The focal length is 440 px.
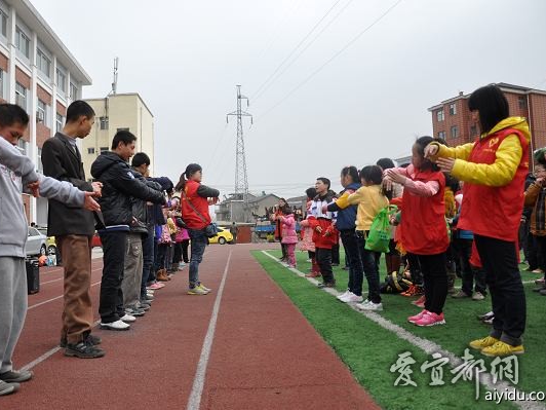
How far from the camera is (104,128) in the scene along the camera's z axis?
169ft

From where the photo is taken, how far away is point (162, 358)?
3766mm

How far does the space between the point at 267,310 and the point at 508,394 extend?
11.5ft

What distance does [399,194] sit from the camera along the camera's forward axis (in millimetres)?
7480

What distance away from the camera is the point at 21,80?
87.5 feet

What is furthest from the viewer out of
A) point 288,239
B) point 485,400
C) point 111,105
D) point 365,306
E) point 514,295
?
point 111,105

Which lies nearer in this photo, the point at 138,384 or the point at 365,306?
the point at 138,384

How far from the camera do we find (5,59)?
2465 centimetres

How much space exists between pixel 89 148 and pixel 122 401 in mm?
53893

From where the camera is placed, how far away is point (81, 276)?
3.84 metres

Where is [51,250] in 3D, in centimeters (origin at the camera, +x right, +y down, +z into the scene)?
(-973, 199, 1910)

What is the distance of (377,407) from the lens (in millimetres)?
2640

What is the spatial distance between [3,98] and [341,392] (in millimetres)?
27528

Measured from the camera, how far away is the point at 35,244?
58.3ft

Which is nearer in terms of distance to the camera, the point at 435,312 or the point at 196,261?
the point at 435,312

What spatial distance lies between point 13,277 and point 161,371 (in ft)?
4.22

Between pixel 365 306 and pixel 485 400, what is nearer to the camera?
pixel 485 400

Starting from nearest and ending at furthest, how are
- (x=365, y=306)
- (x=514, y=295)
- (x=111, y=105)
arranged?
(x=514, y=295) → (x=365, y=306) → (x=111, y=105)

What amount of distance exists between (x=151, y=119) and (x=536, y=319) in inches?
2481

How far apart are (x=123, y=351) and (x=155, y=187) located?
2.35 meters

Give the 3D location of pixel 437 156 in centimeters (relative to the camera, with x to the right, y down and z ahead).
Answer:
(138, -41, 373)

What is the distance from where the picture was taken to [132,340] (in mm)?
4391

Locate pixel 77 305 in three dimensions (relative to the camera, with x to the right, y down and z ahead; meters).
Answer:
(-1.71, 0.88, 3.81)
